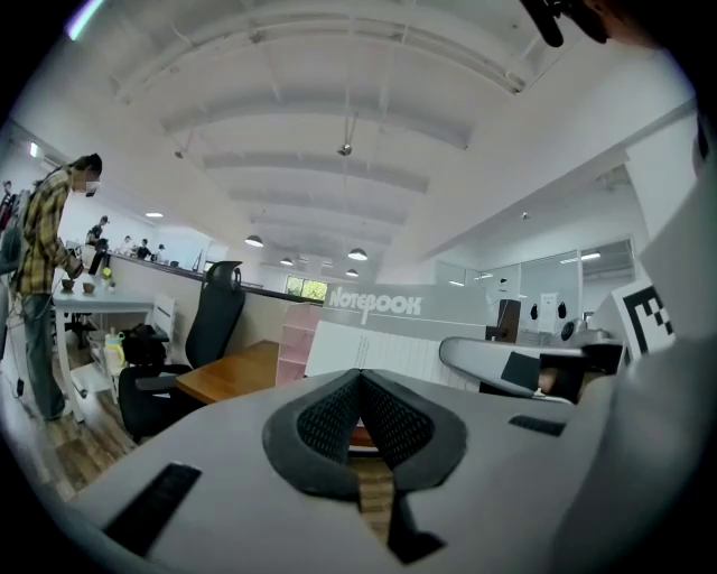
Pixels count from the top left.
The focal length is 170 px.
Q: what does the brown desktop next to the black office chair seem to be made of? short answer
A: wood or wood laminate
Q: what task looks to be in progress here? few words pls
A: handling a notebook with the gripper
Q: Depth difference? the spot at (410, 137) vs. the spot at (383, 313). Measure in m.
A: 1.88 meters
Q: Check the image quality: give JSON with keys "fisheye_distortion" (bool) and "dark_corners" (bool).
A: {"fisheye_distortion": true, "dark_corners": true}
